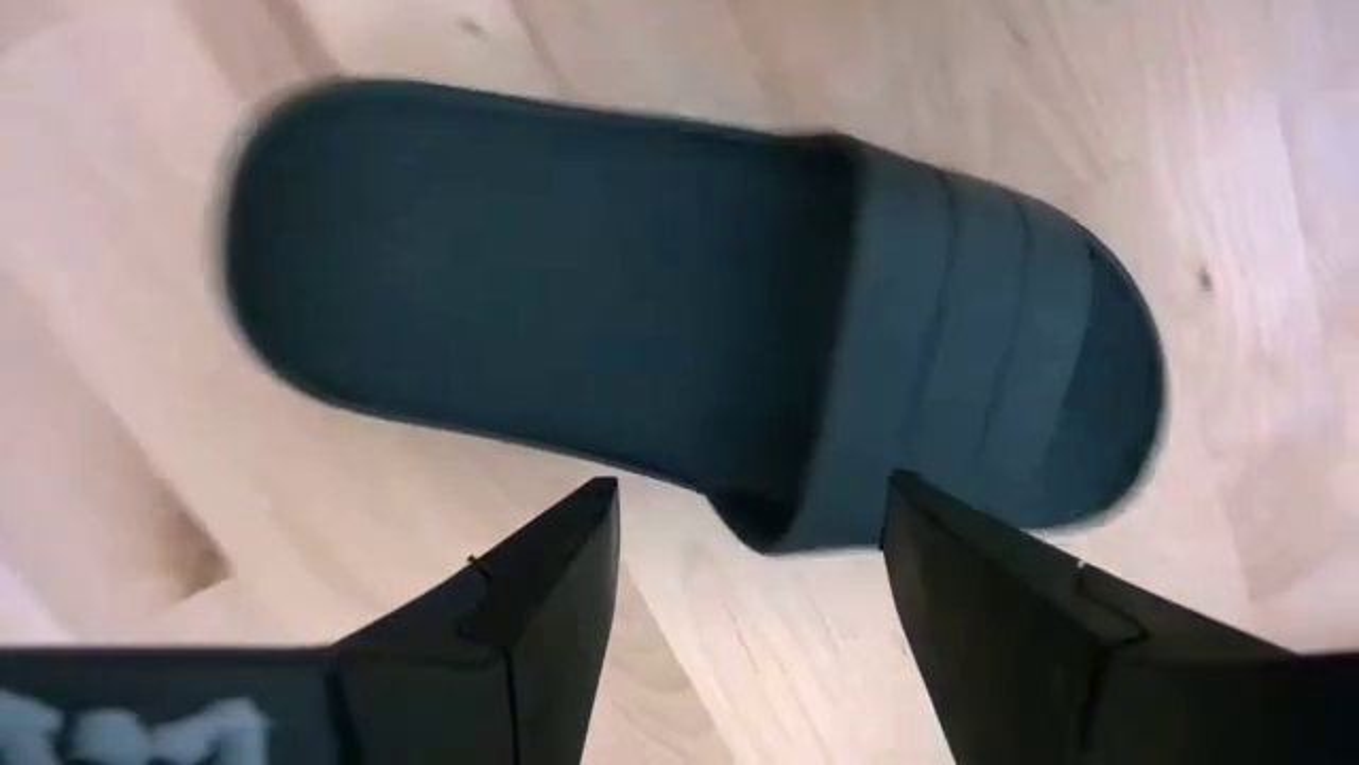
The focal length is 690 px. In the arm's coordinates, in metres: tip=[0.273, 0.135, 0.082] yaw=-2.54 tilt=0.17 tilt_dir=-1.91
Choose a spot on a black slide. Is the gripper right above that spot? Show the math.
Black slide: pixel (757, 315)
Where the gripper would land: (680, 380)
Offset right in the picture ≈ 0.020 m
Offset up in the picture ≈ 0.017 m
Picture right, in the arm's axes = (cos(yaw), sin(yaw)) = (cos(-2.54), sin(-2.54)) = (-0.824, -0.566)
Picture up, in the arm's axes = (-sin(yaw), cos(yaw)) = (0.566, -0.824)
Move = offset right × picture right + offset up × picture up = 0.020 × (-0.824, -0.566) + 0.017 × (0.566, -0.824) = (-0.007, -0.025) m
Goal = tip + move = (0.273, 0.135) + (-0.007, -0.025) = (0.266, 0.110) m
Distance to move = √((-0.007)² + (-0.025)²) = 0.026 m
Lined up (within 0.02 m)? 0.026 ≥ 0.02, so no
